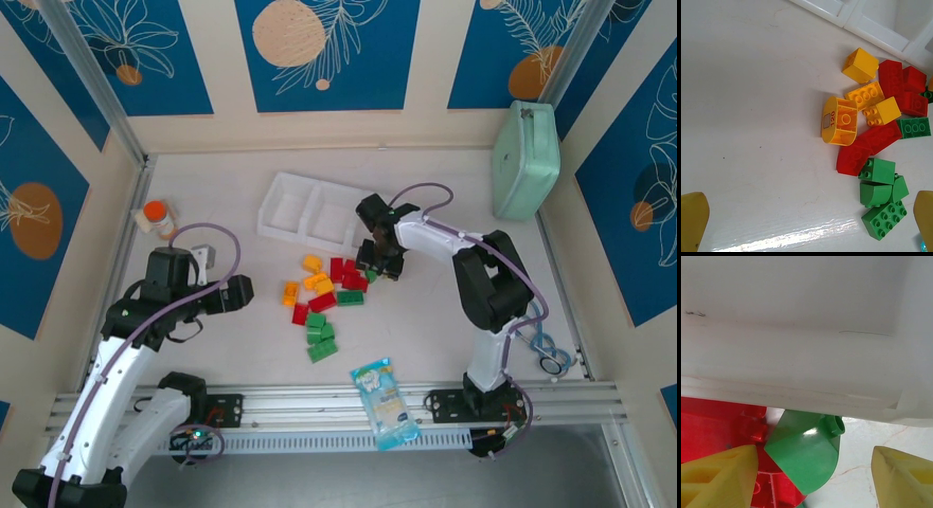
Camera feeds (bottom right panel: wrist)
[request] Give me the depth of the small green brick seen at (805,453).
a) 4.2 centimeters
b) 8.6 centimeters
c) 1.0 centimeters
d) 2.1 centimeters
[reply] b) 8.6 centimeters
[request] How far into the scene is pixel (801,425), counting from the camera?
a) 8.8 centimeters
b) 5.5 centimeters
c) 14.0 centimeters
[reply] a) 8.8 centimeters
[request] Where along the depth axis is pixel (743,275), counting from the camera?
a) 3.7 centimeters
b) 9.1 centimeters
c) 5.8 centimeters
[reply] b) 9.1 centimeters
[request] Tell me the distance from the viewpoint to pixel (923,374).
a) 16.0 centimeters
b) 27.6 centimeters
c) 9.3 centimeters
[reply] c) 9.3 centimeters
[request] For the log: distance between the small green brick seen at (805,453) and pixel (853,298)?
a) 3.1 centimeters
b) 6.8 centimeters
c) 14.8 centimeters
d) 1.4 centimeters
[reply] b) 6.8 centimeters
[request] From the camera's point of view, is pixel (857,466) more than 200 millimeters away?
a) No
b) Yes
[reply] a) No
